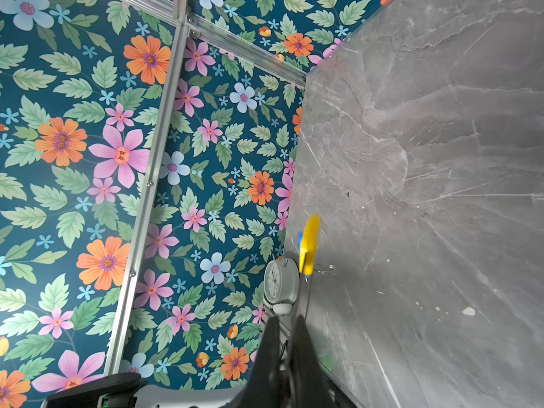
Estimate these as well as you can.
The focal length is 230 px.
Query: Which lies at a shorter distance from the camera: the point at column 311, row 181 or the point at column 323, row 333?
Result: It's the point at column 323, row 333.
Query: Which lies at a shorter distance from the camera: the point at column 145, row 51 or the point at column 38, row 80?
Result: It's the point at column 38, row 80.
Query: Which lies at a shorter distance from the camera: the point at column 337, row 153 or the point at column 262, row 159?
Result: It's the point at column 337, row 153.
